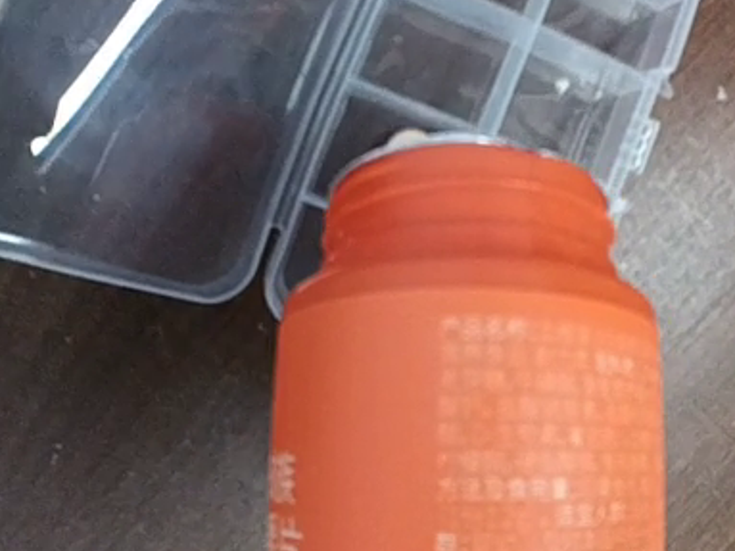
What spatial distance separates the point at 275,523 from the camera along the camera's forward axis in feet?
0.24

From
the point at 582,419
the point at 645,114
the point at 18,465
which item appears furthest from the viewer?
the point at 18,465

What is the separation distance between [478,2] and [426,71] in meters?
0.02

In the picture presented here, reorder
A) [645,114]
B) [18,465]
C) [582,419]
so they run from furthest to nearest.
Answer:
[18,465] > [645,114] > [582,419]

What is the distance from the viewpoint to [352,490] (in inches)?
2.55

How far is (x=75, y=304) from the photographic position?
14.7 centimetres

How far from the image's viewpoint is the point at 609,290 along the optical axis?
6.8cm

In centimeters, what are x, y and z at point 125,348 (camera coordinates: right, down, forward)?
(-5.9, 1.7, 14.9)

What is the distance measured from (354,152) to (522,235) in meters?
0.07

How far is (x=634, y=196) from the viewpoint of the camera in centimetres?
14.7

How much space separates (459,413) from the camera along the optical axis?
6.2 cm

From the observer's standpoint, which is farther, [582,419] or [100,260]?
[100,260]

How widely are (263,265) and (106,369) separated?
48 millimetres

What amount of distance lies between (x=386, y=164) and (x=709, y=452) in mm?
139

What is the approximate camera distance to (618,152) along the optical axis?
132 millimetres

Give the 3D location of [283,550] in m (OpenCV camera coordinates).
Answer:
(-0.011, 0.032, 0.071)

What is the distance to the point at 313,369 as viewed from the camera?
72 millimetres

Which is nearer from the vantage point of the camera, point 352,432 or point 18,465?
point 352,432

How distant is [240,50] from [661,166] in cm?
10.4

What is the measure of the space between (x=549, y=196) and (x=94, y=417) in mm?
128

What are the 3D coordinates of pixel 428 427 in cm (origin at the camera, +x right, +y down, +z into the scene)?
(0.6, 1.5, 6.3)

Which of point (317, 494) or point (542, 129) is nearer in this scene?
point (317, 494)

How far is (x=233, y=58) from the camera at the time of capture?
13.9cm
